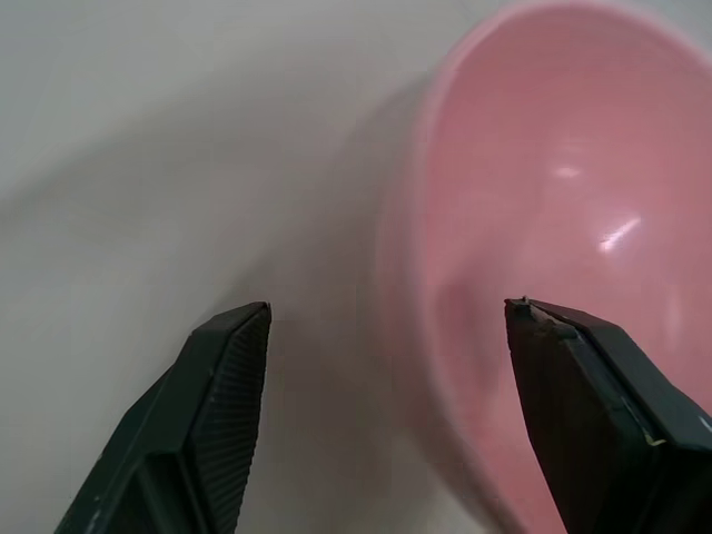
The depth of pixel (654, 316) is 150 mm.
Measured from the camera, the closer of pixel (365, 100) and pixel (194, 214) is pixel (194, 214).
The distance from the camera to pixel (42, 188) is 103 mm.
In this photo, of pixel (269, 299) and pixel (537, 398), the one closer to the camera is pixel (537, 398).
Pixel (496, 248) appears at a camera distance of 126 mm.
